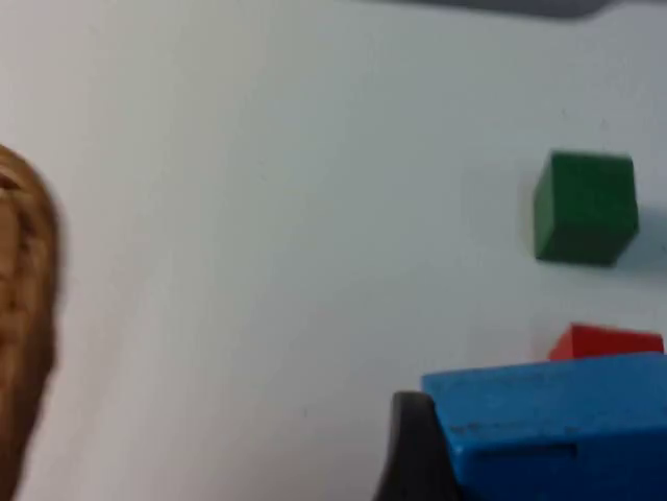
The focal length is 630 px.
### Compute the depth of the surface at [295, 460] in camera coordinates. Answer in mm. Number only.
372

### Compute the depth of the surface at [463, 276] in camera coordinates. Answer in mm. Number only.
414

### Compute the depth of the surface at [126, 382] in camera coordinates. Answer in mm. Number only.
393

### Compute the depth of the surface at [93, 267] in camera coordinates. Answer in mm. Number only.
422

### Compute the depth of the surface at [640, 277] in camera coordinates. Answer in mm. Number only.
410

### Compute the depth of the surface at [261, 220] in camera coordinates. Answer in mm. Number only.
433

